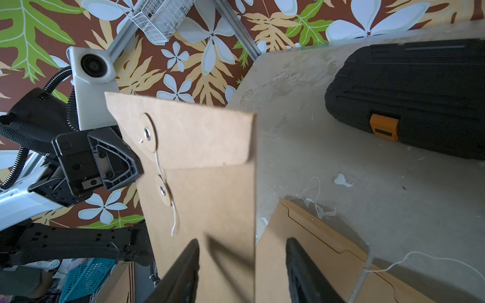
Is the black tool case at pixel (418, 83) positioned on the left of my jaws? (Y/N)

N

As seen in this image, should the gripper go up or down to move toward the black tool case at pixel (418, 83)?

up

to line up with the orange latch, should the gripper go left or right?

right

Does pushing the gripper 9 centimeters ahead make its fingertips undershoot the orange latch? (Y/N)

Y

